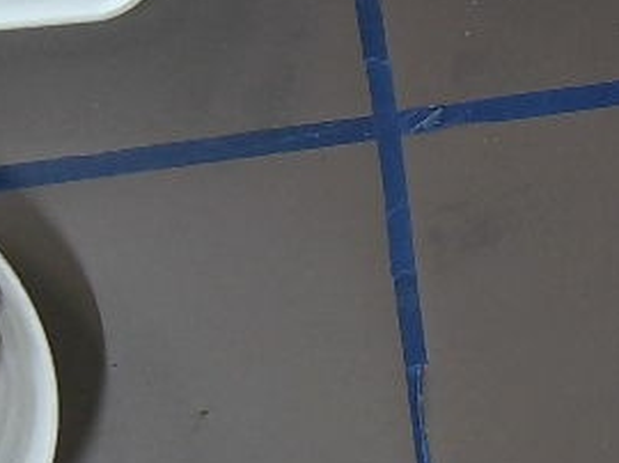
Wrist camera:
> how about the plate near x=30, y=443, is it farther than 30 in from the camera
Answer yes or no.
no
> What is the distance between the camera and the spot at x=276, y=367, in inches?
17.8 in
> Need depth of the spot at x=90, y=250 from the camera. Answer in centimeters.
45.3 cm
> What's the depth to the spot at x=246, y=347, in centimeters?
45.3 cm
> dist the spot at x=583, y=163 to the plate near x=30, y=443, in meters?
0.254 m
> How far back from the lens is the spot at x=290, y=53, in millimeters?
438 mm
